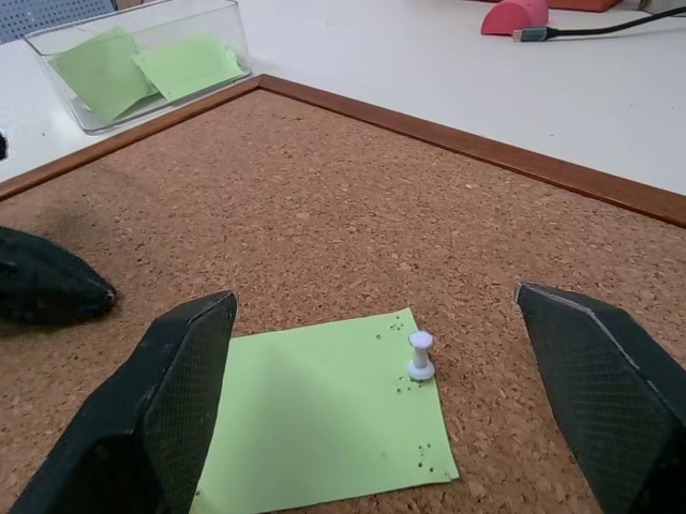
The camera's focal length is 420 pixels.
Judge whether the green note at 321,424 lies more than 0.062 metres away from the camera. Yes.
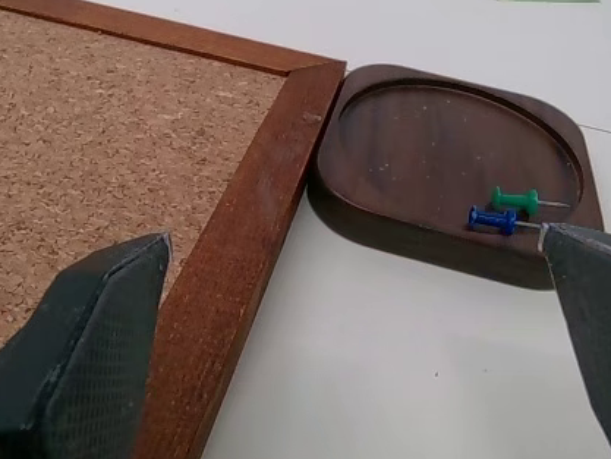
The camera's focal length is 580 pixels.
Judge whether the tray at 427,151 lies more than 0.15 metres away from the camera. Yes.
